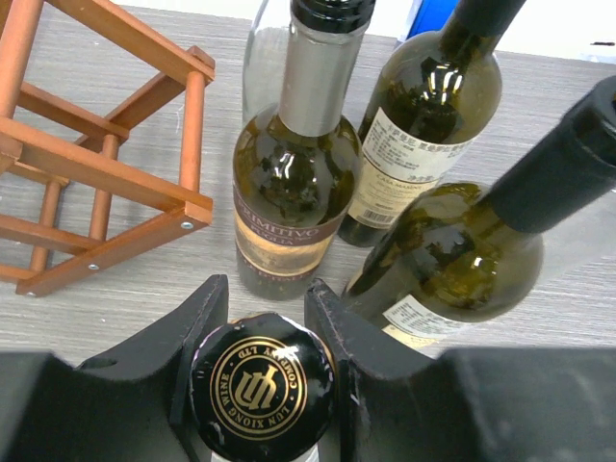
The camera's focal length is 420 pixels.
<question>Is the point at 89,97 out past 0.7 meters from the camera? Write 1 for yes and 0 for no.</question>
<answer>0</answer>
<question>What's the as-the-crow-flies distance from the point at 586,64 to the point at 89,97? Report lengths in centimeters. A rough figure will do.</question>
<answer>63 centimeters</answer>
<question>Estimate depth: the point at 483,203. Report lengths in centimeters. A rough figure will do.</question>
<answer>18 centimeters</answer>
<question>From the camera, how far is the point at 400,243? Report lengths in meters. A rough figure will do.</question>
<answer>0.22 meters</answer>
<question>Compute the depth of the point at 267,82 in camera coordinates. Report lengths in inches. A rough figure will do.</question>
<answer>12 inches</answer>
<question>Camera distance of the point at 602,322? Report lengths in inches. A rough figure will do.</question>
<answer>17 inches</answer>
